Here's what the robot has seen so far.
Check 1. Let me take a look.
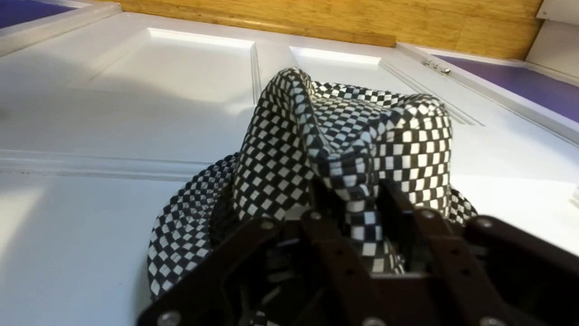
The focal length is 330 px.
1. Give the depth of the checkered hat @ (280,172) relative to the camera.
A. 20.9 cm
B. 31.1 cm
A.
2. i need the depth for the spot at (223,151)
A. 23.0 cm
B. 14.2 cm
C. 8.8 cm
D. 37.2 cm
D.
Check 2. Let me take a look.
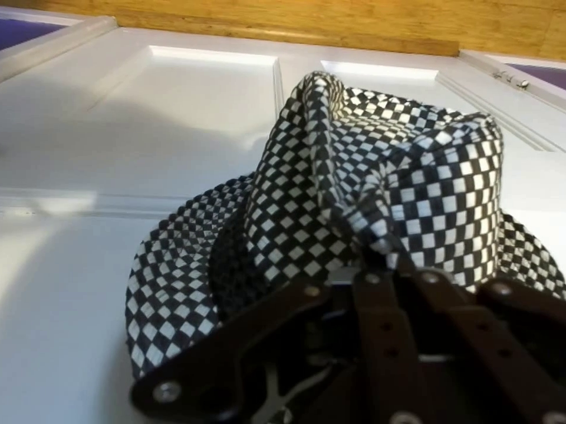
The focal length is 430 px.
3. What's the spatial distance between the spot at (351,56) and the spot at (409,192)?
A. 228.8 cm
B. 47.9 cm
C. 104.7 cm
C.
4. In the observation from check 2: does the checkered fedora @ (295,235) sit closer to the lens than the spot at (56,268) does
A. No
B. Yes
B.
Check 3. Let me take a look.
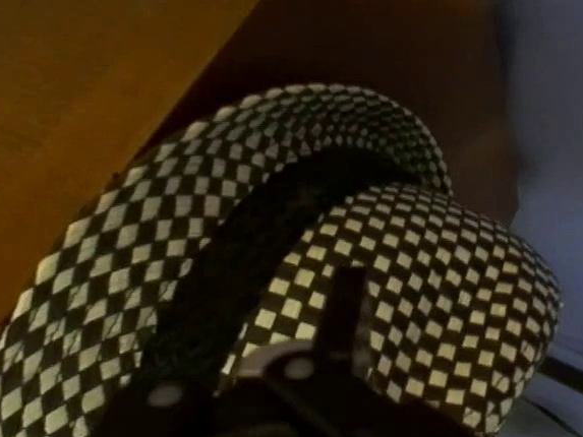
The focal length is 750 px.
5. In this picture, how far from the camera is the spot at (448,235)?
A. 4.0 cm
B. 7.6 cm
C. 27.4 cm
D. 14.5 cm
C.
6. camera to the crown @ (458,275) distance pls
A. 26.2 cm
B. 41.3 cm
A.
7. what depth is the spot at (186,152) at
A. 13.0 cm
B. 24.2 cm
B.
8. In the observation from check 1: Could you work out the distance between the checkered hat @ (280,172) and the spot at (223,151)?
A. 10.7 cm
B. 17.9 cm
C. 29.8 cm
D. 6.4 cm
B.
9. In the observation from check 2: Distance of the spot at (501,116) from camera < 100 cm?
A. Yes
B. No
A.
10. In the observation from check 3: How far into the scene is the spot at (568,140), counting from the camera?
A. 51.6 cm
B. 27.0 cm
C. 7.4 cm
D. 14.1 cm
A.
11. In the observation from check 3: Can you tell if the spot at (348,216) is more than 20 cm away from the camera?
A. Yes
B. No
A.
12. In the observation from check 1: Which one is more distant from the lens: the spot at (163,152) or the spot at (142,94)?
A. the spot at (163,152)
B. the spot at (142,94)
B.
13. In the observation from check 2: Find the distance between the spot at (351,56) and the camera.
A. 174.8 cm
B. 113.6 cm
B.
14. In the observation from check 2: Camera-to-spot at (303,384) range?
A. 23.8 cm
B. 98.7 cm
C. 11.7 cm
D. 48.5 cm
C.
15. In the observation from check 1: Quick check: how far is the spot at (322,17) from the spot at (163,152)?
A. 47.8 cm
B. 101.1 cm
B.
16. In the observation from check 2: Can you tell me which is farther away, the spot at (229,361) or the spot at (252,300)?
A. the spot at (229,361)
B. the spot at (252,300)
B.
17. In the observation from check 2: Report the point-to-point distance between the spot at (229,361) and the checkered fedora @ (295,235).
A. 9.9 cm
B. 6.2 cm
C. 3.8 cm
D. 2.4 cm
A.
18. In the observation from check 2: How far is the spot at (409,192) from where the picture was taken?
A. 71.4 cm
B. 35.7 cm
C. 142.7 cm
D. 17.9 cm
D.
